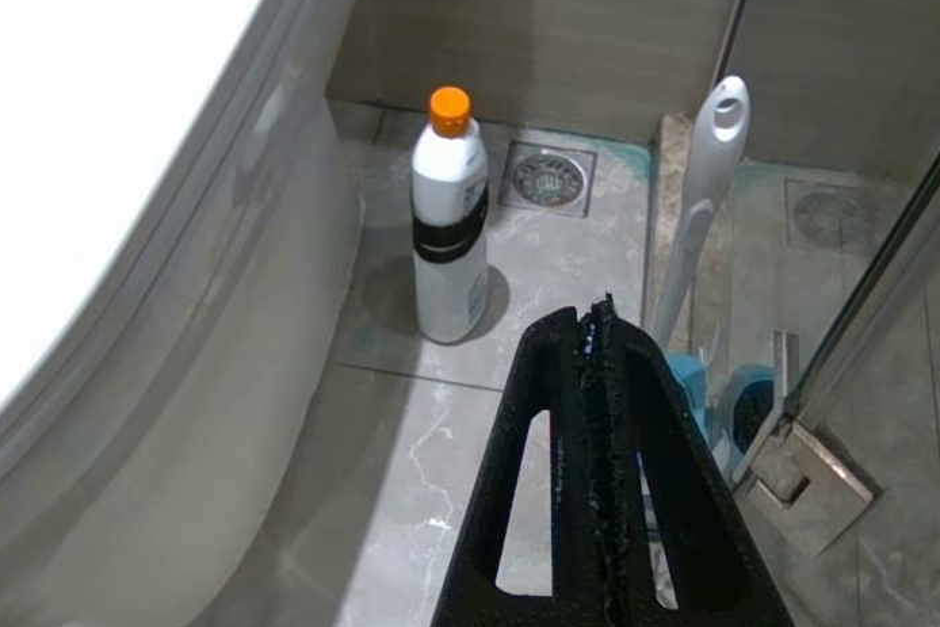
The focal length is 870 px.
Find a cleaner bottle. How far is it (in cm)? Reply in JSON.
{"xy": [450, 163], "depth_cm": 65.5}
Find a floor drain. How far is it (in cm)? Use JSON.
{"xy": [546, 183], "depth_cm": 92.5}
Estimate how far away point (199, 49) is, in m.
0.41
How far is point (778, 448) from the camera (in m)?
0.45
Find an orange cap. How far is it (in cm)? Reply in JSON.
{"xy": [450, 102], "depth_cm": 64.0}
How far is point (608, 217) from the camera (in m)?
0.91
